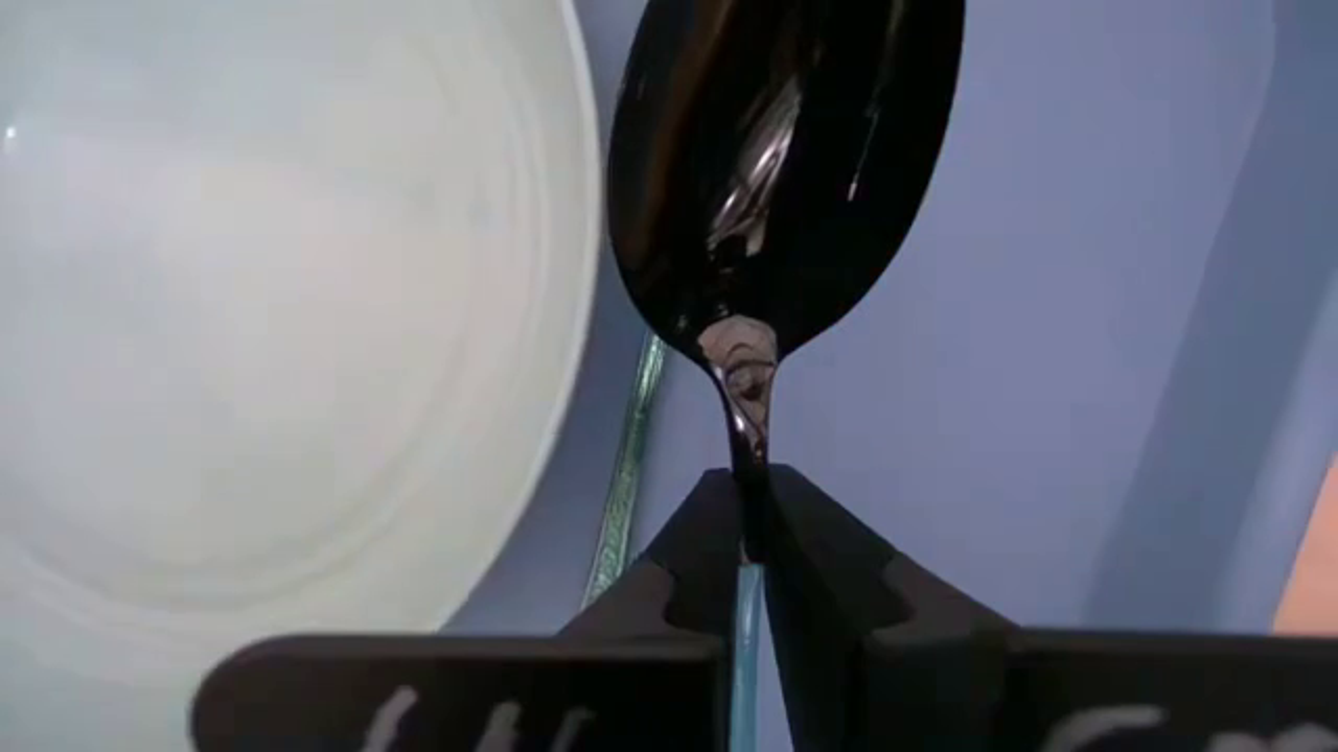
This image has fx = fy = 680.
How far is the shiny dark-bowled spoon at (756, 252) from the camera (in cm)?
10.1
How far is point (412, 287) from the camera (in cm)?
16.8
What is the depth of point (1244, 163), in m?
0.137
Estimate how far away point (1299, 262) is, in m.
0.127
